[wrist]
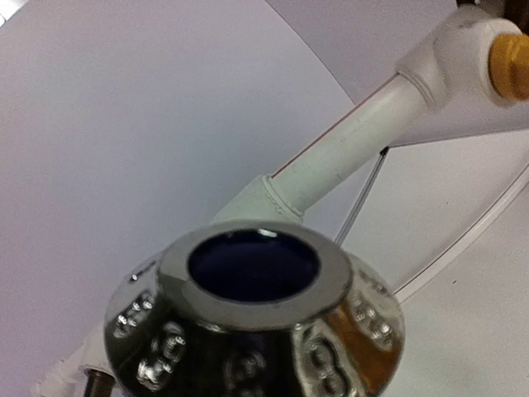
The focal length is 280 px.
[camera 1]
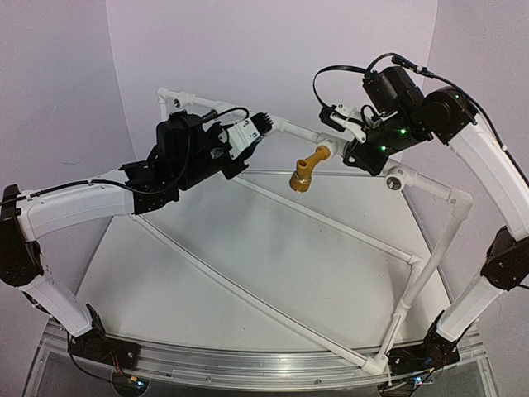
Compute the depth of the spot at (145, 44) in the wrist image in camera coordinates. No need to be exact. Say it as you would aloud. nineteen inches
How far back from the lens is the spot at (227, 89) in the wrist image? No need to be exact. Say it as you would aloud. twenty-three inches
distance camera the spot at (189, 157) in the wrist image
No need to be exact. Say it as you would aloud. twenty-one inches
